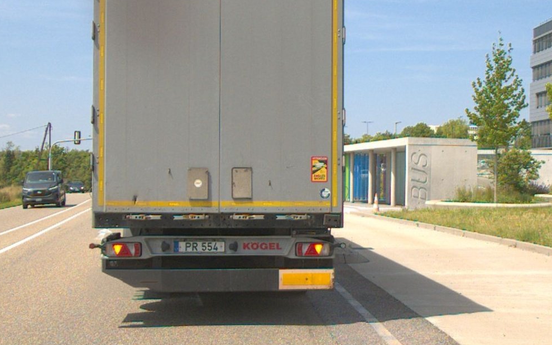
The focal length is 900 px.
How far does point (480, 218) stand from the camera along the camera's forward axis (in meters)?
27.0

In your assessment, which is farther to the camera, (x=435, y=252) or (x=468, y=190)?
(x=468, y=190)

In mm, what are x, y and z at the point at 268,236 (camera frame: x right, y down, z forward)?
(-87, 764, 11224)

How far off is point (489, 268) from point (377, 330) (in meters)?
6.66

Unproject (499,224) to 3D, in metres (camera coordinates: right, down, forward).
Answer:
(5.82, 1.29, 23.27)

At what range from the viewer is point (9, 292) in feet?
39.5

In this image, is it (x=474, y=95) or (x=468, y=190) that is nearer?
(x=474, y=95)

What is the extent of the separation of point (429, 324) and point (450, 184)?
1255 inches

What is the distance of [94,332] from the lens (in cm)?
887

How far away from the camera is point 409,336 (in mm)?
8518

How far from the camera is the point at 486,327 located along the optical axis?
29.8 feet

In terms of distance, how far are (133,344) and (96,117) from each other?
2127 millimetres

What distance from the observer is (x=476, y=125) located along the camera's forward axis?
3369 cm

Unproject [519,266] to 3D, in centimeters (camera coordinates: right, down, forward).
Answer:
(421, 153, 1543)

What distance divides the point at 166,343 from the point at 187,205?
1.34 metres

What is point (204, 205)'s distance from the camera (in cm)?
890

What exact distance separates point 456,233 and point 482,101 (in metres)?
10.6

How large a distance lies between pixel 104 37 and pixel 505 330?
4834mm

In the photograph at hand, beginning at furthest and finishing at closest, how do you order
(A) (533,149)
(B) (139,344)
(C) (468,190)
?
(A) (533,149) > (C) (468,190) > (B) (139,344)

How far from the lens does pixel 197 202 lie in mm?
8893

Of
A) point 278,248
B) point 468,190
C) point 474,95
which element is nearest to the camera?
point 278,248

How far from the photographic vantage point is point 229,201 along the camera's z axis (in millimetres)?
8916

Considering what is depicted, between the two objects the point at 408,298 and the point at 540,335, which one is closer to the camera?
the point at 540,335
